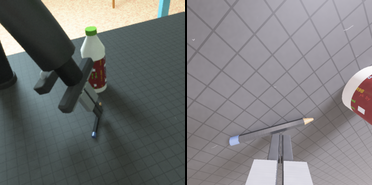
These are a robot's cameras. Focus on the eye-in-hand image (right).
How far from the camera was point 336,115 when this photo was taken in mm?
150

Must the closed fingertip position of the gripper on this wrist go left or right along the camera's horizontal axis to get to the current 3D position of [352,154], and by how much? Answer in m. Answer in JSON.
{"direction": "right", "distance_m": 0.166}

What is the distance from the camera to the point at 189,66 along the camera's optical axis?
0.086 m

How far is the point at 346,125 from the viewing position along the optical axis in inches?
6.58

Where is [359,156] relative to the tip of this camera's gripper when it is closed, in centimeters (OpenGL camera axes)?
(19.4, -9.7, -10.6)

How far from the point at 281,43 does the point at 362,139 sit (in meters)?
0.244

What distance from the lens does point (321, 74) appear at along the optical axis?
0.113 metres

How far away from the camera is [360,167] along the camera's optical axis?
10.44 inches

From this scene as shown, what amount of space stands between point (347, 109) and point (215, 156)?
0.215 m

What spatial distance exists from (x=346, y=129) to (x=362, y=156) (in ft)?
0.465

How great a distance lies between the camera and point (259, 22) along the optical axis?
8.0cm

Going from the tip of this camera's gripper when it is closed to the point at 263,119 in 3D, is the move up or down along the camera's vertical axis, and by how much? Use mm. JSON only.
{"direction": "up", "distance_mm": 25}

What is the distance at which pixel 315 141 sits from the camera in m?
0.173

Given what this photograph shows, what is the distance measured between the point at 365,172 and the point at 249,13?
472mm

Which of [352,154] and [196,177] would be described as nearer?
[196,177]

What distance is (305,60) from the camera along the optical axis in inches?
4.03

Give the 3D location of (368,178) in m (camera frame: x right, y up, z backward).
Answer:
(0.302, -0.292, -0.326)

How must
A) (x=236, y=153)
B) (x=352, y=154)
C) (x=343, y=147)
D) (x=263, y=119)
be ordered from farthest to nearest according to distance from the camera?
(x=352, y=154), (x=343, y=147), (x=236, y=153), (x=263, y=119)

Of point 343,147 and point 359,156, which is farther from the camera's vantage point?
point 359,156

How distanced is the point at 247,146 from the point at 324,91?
0.139 metres

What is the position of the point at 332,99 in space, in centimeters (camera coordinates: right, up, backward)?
(7.4, -1.0, -13.4)

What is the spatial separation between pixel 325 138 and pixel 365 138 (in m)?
0.099

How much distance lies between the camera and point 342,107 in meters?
0.145

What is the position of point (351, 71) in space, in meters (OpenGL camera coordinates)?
(0.089, 0.026, -0.118)

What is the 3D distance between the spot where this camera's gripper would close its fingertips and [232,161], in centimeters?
9.8

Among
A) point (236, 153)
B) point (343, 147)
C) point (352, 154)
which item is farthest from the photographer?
point (352, 154)

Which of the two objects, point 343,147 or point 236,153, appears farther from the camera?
point 343,147
